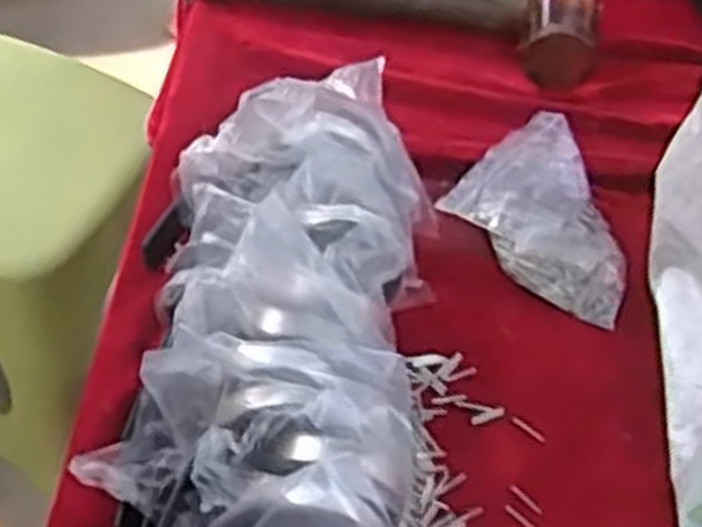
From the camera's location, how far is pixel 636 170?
0.719 metres

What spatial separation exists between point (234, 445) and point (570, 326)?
24.7cm

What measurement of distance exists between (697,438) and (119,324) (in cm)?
32.1

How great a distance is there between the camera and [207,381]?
49.7 centimetres

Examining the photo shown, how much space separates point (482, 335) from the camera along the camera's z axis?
0.629 m

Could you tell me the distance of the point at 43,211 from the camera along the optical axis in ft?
3.371

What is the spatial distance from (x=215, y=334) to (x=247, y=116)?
140 millimetres

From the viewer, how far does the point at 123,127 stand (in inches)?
42.95

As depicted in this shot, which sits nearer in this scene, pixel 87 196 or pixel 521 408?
pixel 521 408

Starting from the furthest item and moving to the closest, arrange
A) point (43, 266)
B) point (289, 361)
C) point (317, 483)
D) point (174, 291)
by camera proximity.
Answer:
1. point (43, 266)
2. point (174, 291)
3. point (289, 361)
4. point (317, 483)

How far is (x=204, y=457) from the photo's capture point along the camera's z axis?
0.478 metres

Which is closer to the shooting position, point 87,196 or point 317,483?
point 317,483

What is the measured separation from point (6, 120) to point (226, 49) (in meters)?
0.417

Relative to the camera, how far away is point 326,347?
1.699ft

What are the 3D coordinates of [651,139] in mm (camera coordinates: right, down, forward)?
(202, -84, 733)

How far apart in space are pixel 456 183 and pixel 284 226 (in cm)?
21.4

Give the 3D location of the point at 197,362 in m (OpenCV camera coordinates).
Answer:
(-0.074, 0.048, 0.496)

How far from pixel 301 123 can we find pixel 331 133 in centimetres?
2.9

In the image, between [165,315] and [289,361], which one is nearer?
[289,361]

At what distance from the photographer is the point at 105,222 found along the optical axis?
100.9 centimetres

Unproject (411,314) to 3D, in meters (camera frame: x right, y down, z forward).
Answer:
(0.035, 0.031, 0.633)

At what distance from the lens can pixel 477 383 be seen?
1.985 feet

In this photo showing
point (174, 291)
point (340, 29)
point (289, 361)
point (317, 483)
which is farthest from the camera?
point (340, 29)
